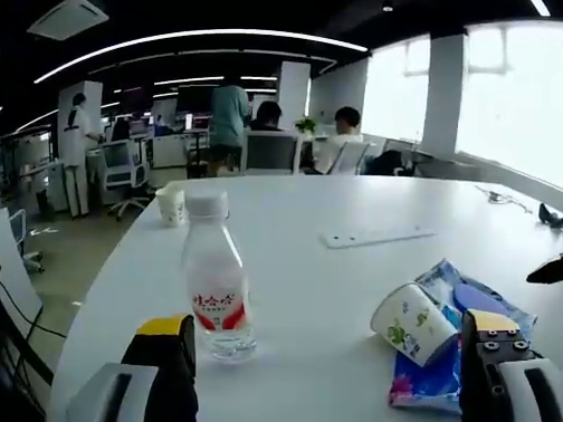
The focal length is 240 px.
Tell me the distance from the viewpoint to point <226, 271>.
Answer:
0.17 m
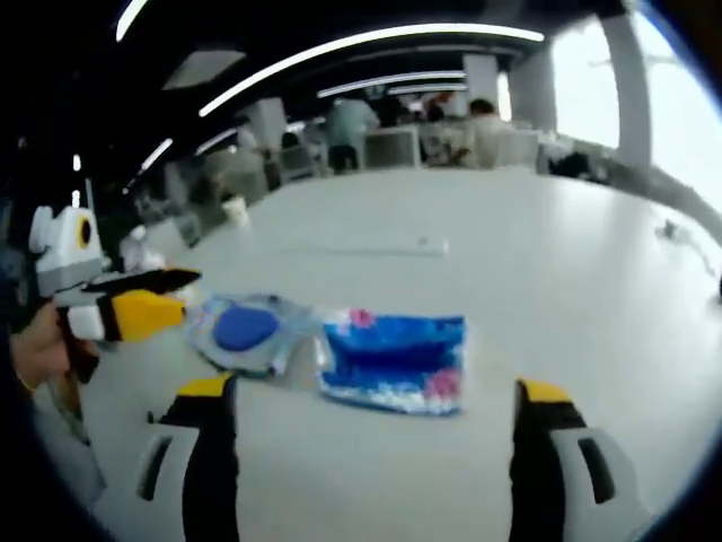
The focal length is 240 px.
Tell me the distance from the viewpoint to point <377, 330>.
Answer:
0.24 m
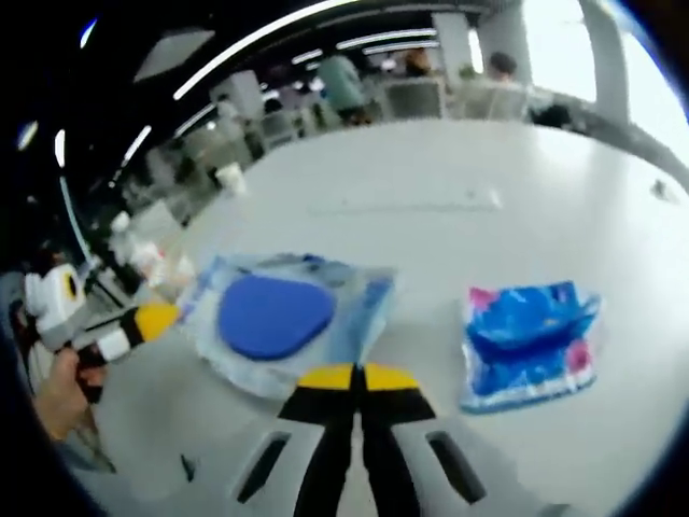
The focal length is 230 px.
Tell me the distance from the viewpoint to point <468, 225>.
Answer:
0.25 m
